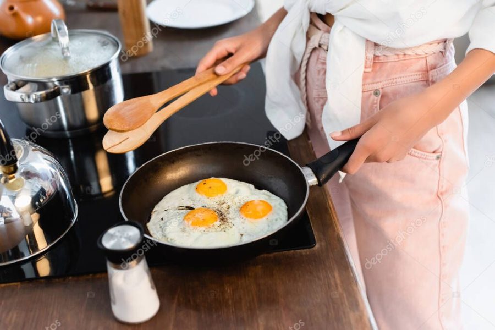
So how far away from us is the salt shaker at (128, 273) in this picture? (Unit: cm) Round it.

approximately 84cm

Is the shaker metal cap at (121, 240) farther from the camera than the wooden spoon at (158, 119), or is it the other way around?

the wooden spoon

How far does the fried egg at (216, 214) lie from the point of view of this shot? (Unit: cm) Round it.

approximately 98cm

